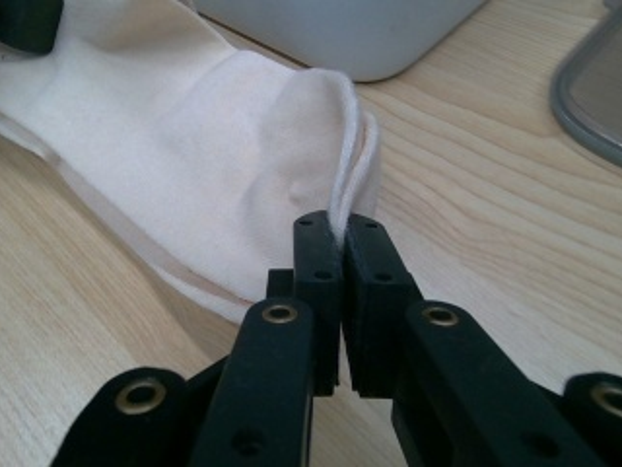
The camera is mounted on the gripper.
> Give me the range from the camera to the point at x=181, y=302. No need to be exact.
13 centimeters
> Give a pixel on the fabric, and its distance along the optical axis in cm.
x=317, y=146, 13 centimeters
